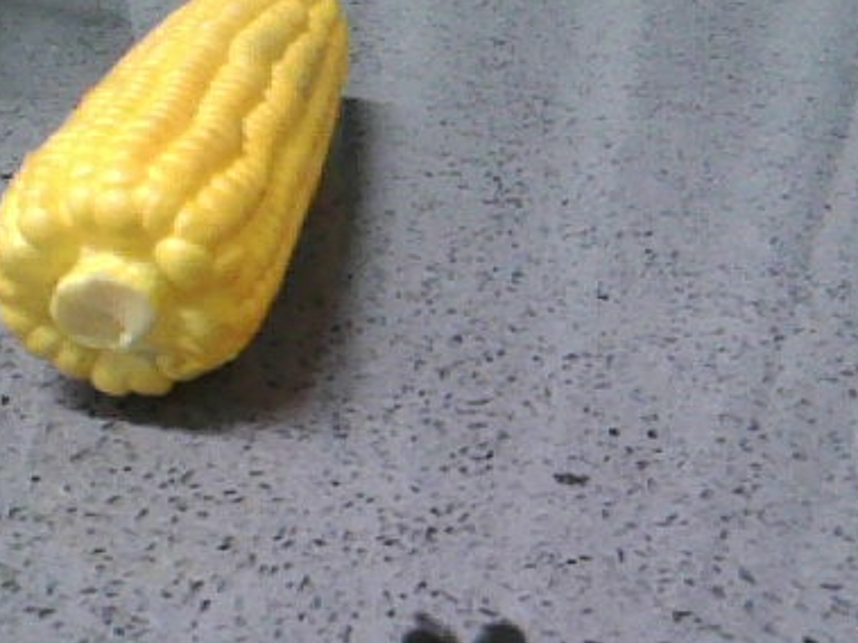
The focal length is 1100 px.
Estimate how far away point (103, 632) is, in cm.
16.7
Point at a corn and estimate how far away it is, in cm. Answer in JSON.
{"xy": [143, 234], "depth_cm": 18.1}
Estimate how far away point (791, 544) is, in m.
0.196
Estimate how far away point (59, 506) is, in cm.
18.7
